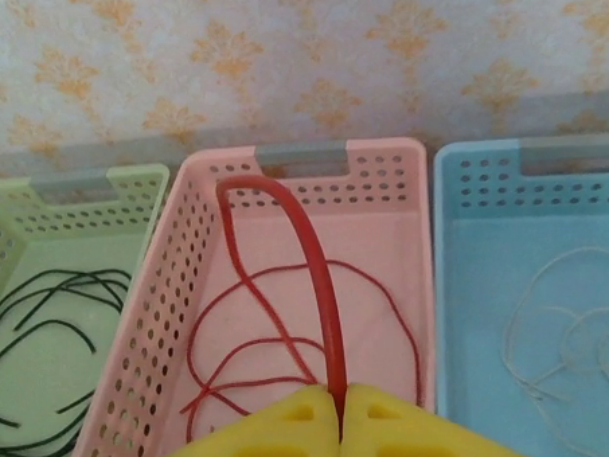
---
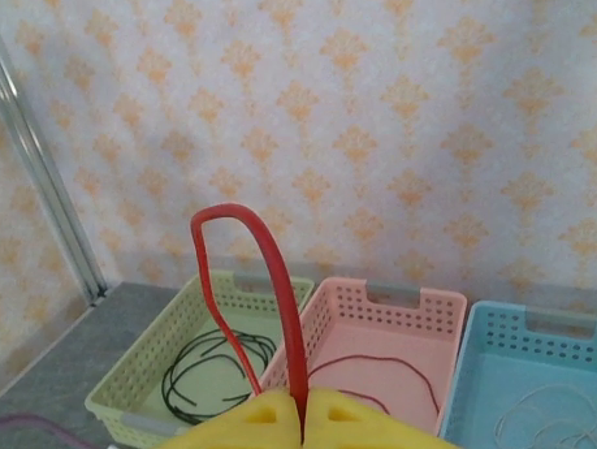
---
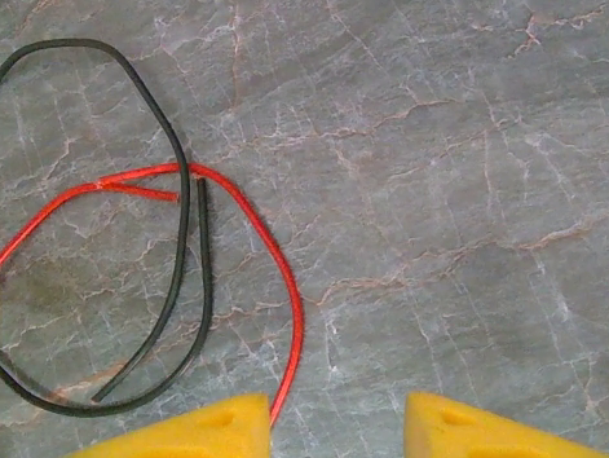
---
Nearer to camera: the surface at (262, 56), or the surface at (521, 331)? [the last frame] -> the surface at (521, 331)
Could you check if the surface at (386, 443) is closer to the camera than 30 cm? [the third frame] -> yep
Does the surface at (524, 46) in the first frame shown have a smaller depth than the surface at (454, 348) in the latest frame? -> nope
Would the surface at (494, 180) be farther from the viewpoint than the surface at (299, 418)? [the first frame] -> yep
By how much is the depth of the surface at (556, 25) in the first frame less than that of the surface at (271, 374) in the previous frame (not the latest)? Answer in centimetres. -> 26 cm
